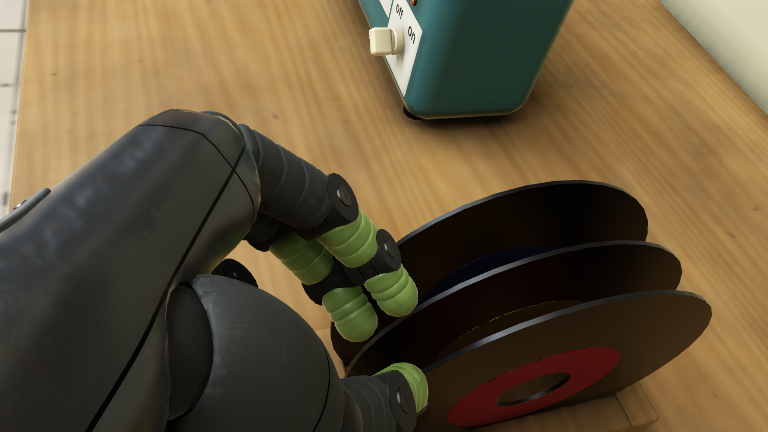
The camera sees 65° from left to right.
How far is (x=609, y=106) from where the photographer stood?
61.3 cm

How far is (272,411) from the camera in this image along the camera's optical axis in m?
0.103

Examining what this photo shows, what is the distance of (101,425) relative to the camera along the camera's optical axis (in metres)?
0.073

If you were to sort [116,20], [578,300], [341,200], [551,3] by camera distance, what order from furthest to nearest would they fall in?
[116,20]
[551,3]
[578,300]
[341,200]

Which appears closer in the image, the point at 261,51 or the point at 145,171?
the point at 145,171

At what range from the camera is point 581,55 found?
0.664m

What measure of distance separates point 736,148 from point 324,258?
0.565m

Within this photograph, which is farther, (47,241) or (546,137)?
(546,137)

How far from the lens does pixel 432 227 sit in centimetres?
25.2

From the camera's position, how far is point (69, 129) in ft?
1.508

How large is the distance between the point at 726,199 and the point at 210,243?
0.565m

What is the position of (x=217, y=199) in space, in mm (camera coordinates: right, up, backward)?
(-32, 3, -116)

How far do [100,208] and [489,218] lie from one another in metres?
0.187

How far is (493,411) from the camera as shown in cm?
30.2

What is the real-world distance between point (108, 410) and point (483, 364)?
0.597 feet

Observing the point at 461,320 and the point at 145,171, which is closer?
the point at 145,171

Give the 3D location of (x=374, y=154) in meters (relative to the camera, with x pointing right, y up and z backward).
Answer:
(-0.008, 0.052, -0.505)

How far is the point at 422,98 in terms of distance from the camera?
0.501 meters

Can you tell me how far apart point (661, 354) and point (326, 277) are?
198mm

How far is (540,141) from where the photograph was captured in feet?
1.828

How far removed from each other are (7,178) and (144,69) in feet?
3.915

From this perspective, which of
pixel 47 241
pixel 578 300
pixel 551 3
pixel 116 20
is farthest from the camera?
pixel 116 20

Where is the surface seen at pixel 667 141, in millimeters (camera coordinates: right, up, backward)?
(280, 73, -594)
